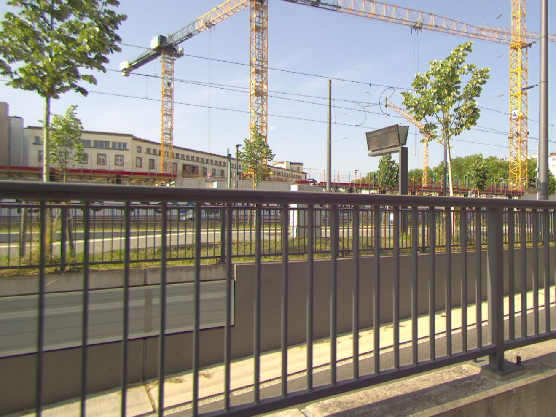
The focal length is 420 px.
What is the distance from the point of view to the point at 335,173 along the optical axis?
51.2m

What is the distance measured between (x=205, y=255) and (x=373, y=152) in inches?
314

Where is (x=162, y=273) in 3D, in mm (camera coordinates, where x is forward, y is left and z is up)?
(7123, 1884, -1031)

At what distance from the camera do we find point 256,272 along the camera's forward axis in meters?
7.75

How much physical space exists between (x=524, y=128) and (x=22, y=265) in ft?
267

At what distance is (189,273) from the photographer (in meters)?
7.27

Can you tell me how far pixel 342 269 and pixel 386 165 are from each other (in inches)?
893

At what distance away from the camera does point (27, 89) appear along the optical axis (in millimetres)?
7833

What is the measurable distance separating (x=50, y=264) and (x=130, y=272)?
109cm

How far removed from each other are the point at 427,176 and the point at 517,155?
975 inches

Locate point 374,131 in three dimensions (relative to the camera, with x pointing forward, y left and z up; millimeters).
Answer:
(13353, -3169, 2425)

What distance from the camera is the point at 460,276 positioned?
10002mm

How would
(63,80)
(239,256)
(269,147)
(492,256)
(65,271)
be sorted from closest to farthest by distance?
(492,256) < (65,271) < (63,80) < (239,256) < (269,147)

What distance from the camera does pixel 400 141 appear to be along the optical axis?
12.6 meters

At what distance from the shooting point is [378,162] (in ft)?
100

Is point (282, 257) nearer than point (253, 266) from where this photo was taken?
No

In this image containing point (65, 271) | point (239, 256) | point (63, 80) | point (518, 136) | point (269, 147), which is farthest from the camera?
point (518, 136)

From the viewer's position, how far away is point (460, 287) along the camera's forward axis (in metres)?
10.1

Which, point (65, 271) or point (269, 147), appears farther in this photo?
point (269, 147)

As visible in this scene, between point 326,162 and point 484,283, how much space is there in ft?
59.4

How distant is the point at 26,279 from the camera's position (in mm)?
6367

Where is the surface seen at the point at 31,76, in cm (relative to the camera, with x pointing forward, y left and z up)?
(783, 431, 224)

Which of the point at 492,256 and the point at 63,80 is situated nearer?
the point at 492,256
